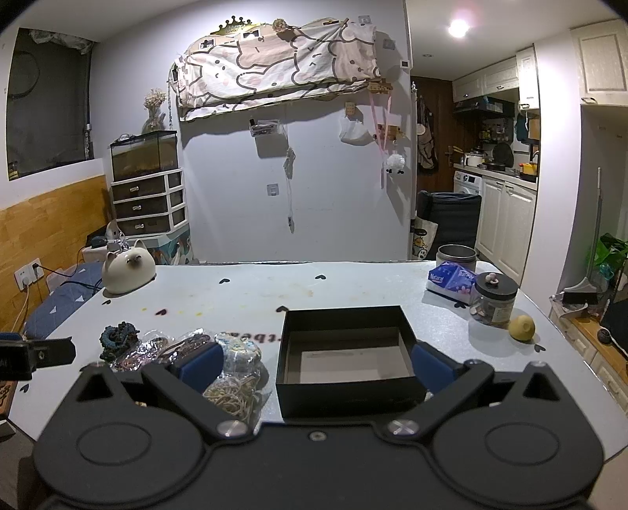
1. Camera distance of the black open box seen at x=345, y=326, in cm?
approximately 51.5 centimeters
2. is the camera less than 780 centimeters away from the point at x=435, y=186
yes
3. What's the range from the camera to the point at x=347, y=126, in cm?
approximately 124.2 centimeters
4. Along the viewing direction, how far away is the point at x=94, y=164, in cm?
approximately 124.6 centimeters
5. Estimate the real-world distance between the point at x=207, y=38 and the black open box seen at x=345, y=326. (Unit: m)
approximately 1.517 meters
